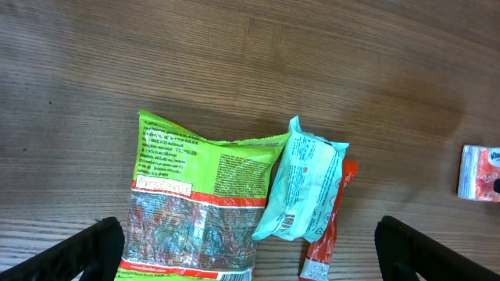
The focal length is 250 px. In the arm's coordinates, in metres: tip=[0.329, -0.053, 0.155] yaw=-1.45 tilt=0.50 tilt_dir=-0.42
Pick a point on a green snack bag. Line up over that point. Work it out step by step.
Green snack bag: pixel (200, 183)
Spot straight below the gripper: (209, 172)
Error right in the image ~ -0.007 m
Error up in the image ~ -0.009 m
Image right, in the arm's axes = (cos(yaw), sin(yaw)) = (cos(-1.45), sin(-1.45)) = (0.121, -0.993)
Image up, in the arm's axes = (-sin(yaw), cos(yaw)) = (0.993, 0.121)
Move = error right * image right + error up * image up = -0.007 * (0.121, -0.993) + (-0.009) * (0.993, 0.121) = (-0.010, 0.006) m
New position = tip + move = (0.329, -0.053) + (-0.010, 0.006) = (0.319, -0.047) m
Distance to move = sqrt((-0.010)**2 + 0.006**2) = 0.012 m
Already lined up (within 0.02 m)? 0.012 < 0.02, so yes
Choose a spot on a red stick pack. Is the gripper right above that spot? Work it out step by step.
Red stick pack: pixel (318, 258)
Spot straight below the gripper: (209, 172)
Error right in the image ~ 0.123 m
Error up in the image ~ -0.104 m
Image right, in the arm's axes = (cos(yaw), sin(yaw)) = (cos(-1.45), sin(-1.45)) = (0.121, -0.993)
Image up, in the arm's axes = (-sin(yaw), cos(yaw)) = (0.993, 0.121)
Move = error right * image right + error up * image up = 0.123 * (0.121, -0.993) + (-0.104) * (0.993, 0.121) = (-0.088, -0.135) m
New position = tip + move = (0.329, -0.053) + (-0.088, -0.135) = (0.241, -0.188) m
Distance to move = sqrt((-0.088)**2 + (-0.135)**2) = 0.161 m
Lined up (within 0.02 m)? 0.161 >= 0.02, so no
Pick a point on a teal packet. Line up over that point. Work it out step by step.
Teal packet: pixel (298, 213)
Spot straight below the gripper: (209, 172)
Error right in the image ~ 0.086 m
Error up in the image ~ -0.042 m
Image right, in the arm's axes = (cos(yaw), sin(yaw)) = (cos(-1.45), sin(-1.45)) = (0.121, -0.993)
Image up, in the arm's axes = (-sin(yaw), cos(yaw)) = (0.993, 0.121)
Move = error right * image right + error up * image up = 0.086 * (0.121, -0.993) + (-0.042) * (0.993, 0.121) = (-0.031, -0.090) m
New position = tip + move = (0.329, -0.053) + (-0.031, -0.090) = (0.298, -0.143) m
Distance to move = sqrt((-0.031)**2 + (-0.090)**2) = 0.095 m
Already lined up (within 0.02 m)? 0.095 >= 0.02, so no
